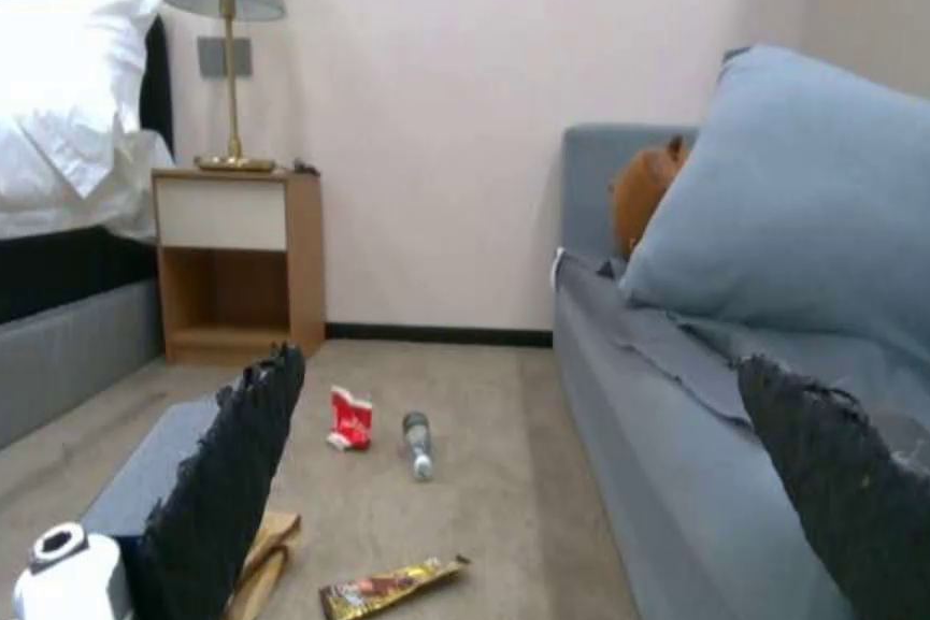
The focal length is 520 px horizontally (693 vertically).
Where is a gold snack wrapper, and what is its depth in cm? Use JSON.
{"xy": [347, 603], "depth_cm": 72.9}
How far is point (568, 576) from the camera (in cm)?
82.1
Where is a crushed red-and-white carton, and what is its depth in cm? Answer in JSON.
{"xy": [352, 412], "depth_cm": 116.1}
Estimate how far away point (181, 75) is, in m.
1.764
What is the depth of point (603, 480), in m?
0.943
